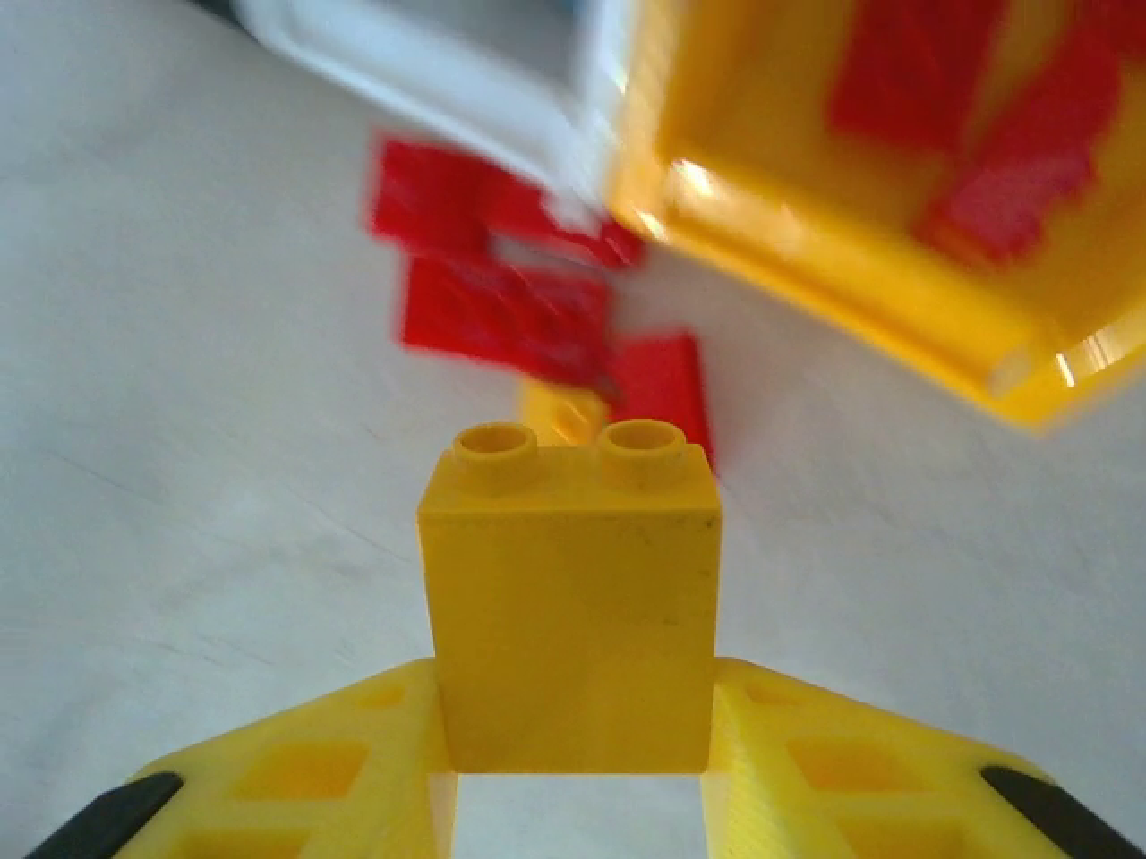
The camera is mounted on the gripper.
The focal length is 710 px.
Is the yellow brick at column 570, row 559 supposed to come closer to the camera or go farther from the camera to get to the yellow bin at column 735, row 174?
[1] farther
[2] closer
[1]
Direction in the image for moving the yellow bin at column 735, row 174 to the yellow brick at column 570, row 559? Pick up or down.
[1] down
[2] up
[1]
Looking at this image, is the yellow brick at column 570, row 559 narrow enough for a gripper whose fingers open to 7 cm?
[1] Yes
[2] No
[1]
